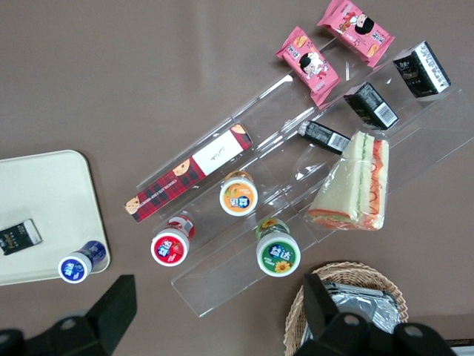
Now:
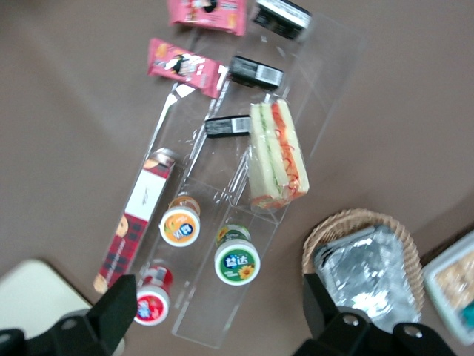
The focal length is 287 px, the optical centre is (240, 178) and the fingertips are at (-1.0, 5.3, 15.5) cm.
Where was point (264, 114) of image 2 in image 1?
[367, 145]
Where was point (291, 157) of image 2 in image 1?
[378, 193]
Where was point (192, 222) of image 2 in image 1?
[252, 199]
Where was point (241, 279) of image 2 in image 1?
[274, 270]
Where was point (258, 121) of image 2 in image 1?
[360, 147]
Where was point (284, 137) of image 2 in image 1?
[377, 174]
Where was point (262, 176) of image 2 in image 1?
[348, 195]
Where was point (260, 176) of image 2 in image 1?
[344, 194]
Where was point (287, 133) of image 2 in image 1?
[381, 171]
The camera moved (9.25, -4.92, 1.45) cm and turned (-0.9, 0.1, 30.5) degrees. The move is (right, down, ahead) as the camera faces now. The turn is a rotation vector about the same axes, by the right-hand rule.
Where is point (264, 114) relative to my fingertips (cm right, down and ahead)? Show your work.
Match in image 1: (367, 145)
Lens distortion: small
With the camera's turn undone = (367, 145) rotated by (0.9, -0.1, -30.5) degrees = (331, 81)
Shift in x = 331 - 264 = 67 px
Pixels from centre = 331 - 240 = 91 px
Depth = (focal length * move right - pixels from centre * move ahead) / shift = (287 * 9.25 - 91 * 1.45) / 67 = (2654.75 - 131.95) / 67 = 2522.8 / 67 = 37.7 cm
Right of the camera = (x - centre x) * depth / focal length = (264 - 240) * 37.7 / 287 = 3.2 cm
Down from the camera = (y - centre y) * depth / focal length = (114 - 178) * 37.7 / 287 = -8.4 cm
Offset = (right, down, depth) - fingertips = (3.2, -8.4, 37.7) - (-1.0, 5.3, 15.5) = (4.2, -13.7, 22.2) cm
Would closing now pinch that exact spot? no
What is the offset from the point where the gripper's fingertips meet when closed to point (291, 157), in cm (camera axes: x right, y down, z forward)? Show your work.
Match in image 1: (378, 193)
Lens distortion: small
With the camera's turn undone = (378, 193) rotated by (0.9, -0.1, -30.5) degrees = (365, 117)
Shift in x = 365 - 291 = 74 px
Pixels from centre = 365 - 240 = 125 px
Depth = (focal length * move right - pixels from centre * move ahead) / shift = (287 * 9.25 - 125 * 1.45) / 74 = (2654.75 - 181.25) / 74 = 2473.5 / 74 = 33.4 cm
Right of the camera = (x - centre x) * depth / focal length = (291 - 240) * 33.4 / 287 = 5.9 cm
Down from the camera = (y - centre y) * depth / focal length = (157 - 178) * 33.4 / 287 = -2.4 cm
Offset = (right, down, depth) - fingertips = (5.9, -2.4, 33.4) - (-1.0, 5.3, 15.5) = (6.9, -7.7, 17.9) cm
Would closing now pinch that exact spot? no
